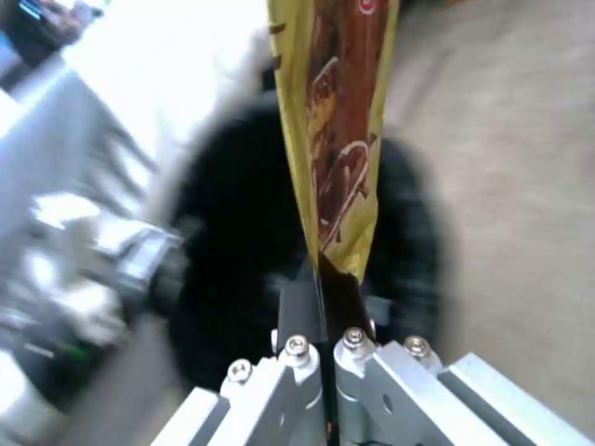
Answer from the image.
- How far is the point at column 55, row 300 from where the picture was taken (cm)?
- About 23 centimetres from the camera.
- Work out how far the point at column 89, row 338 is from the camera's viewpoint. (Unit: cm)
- I'd say 24 centimetres.
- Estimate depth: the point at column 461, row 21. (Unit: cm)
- 94 centimetres, roughly.
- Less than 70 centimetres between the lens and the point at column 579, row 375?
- Yes.
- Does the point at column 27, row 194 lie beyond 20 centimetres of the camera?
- Yes.
